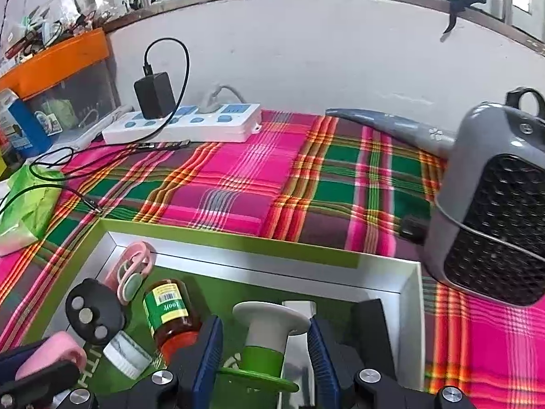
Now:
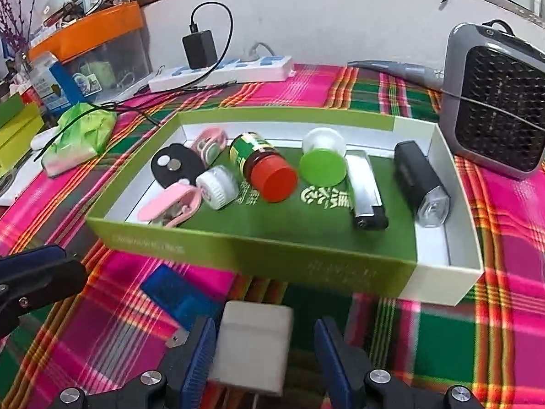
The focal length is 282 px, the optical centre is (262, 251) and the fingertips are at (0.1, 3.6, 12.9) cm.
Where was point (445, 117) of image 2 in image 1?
[436, 239]
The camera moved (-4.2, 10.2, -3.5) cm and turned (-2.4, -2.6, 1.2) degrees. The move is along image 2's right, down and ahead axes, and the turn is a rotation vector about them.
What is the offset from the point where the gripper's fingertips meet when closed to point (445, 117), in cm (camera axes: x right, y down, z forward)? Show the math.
Same point in image 1: (436, 239)
Lens distortion: too large to triangulate
Depth ≈ 19.0 cm
Right of the camera ≈ 16.3 cm
Down from the camera ≈ -11.8 cm
From the fingertips = (right, down, depth) - fingertips = (16.3, -11.8, 19.0) - (0.1, 3.6, 12.9) = (16.2, -15.4, 6.1) cm
Between the fingers? no
